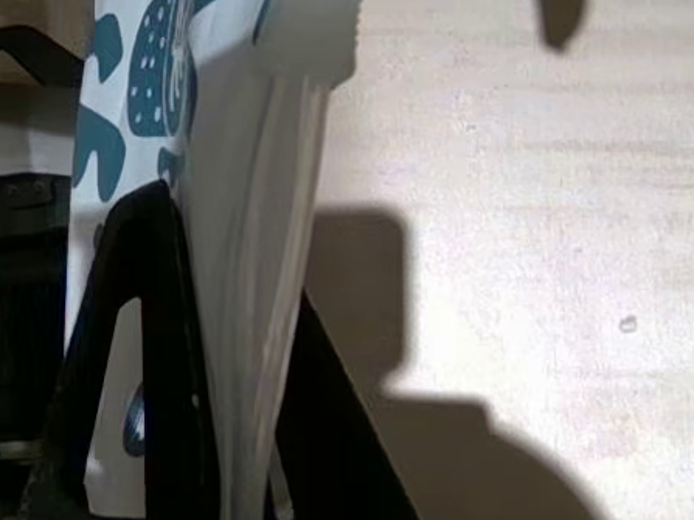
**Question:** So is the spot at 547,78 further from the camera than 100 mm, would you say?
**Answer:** yes

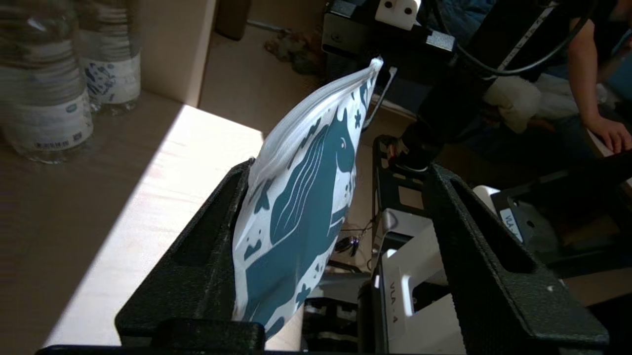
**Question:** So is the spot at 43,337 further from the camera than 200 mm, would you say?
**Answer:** yes

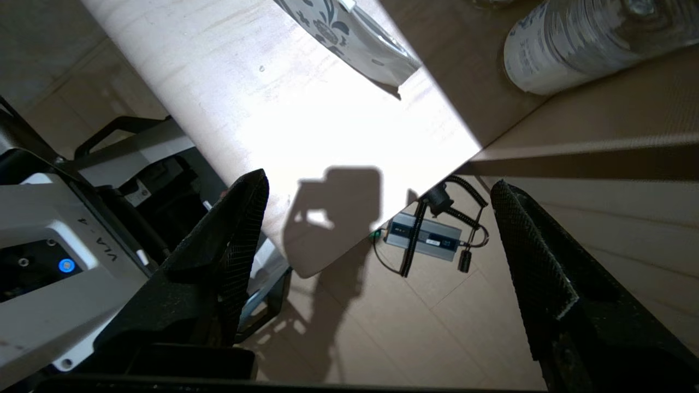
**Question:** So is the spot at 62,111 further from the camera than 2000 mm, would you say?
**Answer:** no

